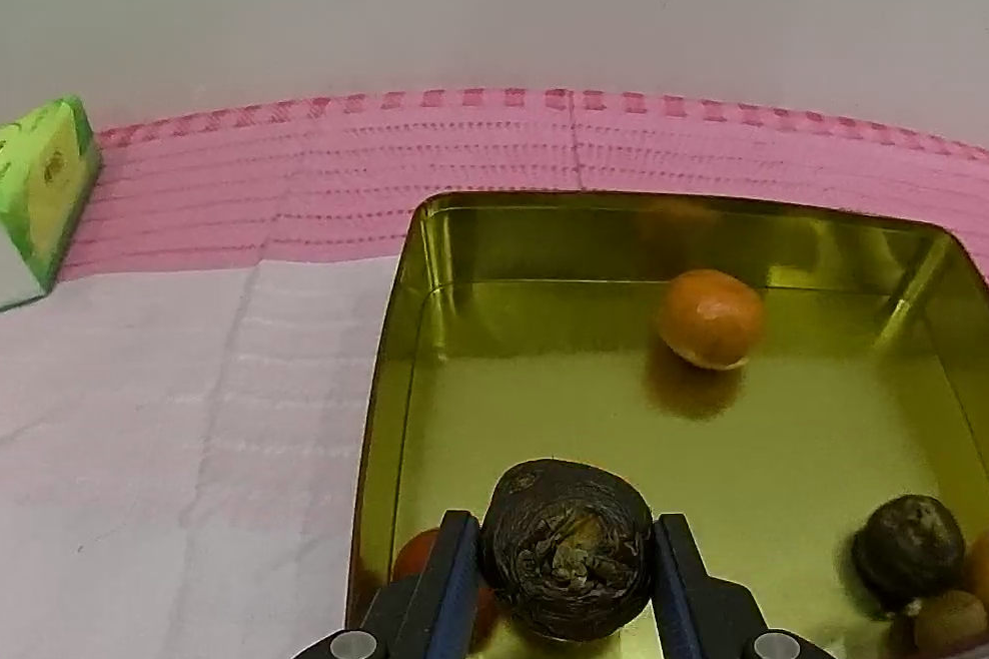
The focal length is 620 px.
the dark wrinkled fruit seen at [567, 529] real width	31 millimetres
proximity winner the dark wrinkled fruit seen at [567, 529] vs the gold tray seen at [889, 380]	the dark wrinkled fruit
